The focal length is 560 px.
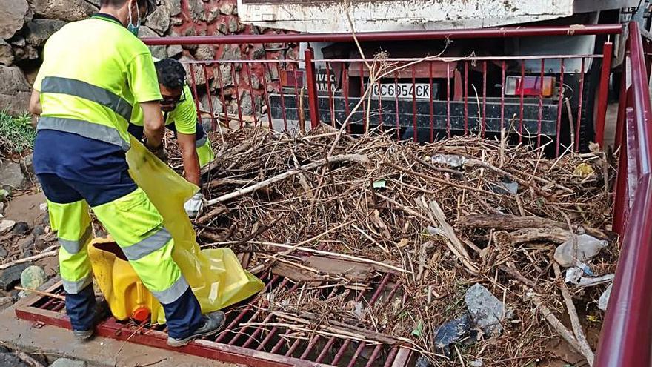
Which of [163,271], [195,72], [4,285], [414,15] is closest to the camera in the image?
[163,271]

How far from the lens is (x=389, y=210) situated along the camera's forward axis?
3658 mm

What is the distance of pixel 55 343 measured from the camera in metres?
2.94

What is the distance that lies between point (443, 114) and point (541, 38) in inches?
37.7

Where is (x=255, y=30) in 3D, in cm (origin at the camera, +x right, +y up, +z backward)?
(-102, 222, -815)

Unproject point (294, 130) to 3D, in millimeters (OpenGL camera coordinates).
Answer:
(-272, 455, -4832)

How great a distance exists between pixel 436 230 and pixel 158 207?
1.55 m

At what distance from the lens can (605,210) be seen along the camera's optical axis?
11.2ft

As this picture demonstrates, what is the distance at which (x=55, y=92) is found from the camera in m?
2.38

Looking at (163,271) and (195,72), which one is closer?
(163,271)

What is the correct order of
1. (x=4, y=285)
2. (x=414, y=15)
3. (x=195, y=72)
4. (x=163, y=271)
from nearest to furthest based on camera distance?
(x=163, y=271) < (x=4, y=285) < (x=414, y=15) < (x=195, y=72)

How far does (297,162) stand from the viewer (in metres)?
4.10

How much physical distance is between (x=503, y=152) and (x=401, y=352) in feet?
6.31

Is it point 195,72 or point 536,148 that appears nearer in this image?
point 536,148

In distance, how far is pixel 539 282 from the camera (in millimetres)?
2869

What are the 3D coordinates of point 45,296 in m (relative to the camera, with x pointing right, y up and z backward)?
(-1.68, -0.68, -3.35)

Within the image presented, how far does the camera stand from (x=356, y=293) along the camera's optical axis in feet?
10.2

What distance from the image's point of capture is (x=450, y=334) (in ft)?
8.45

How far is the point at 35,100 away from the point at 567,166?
3.40m

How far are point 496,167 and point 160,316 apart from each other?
2.32 meters

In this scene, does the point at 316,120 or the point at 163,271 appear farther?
the point at 316,120

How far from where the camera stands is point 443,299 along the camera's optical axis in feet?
9.34

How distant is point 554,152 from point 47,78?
146 inches
